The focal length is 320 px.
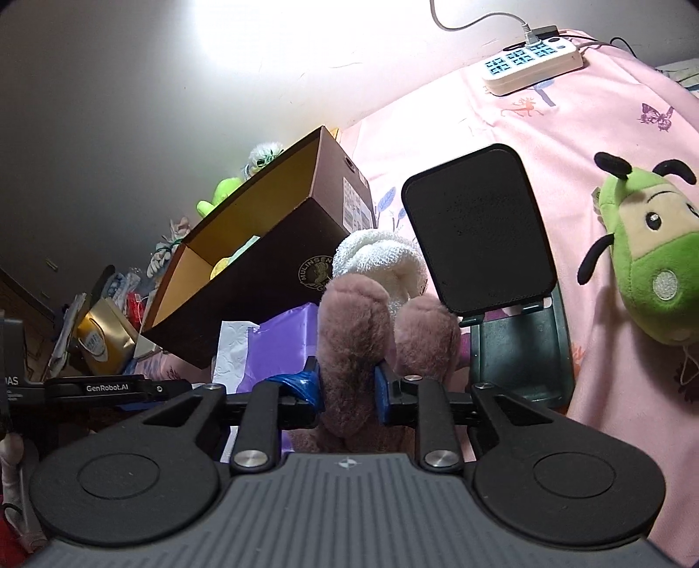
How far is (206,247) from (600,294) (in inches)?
22.14

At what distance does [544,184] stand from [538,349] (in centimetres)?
16.6

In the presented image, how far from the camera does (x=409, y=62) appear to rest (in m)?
0.544

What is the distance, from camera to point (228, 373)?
0.259 m

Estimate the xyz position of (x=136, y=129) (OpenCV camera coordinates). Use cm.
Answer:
(-58.6, -42.5, 68.7)

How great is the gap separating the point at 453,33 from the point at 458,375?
0.628 m

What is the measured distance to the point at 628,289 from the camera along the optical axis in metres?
0.126

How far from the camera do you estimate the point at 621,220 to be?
13.9cm

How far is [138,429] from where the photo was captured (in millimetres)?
57

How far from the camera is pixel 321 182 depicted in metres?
0.294

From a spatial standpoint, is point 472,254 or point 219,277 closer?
point 472,254

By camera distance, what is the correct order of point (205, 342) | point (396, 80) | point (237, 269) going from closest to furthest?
point (237, 269) → point (205, 342) → point (396, 80)

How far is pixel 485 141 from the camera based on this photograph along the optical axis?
0.348 m

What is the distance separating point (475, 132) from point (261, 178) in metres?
0.311

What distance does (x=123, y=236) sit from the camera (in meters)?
1.018

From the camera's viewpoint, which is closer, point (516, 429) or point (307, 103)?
point (516, 429)

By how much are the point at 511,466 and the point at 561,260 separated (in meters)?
0.214

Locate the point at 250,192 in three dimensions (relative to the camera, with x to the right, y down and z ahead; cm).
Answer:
(-15.1, -14.1, 47.3)

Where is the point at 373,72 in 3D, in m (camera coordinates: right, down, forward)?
(0.051, -0.435, 0.570)

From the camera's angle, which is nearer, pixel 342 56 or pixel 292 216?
pixel 292 216

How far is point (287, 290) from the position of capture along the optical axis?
1.062 ft

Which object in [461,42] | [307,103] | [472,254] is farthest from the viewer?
[307,103]

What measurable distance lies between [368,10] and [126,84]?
2.044 ft
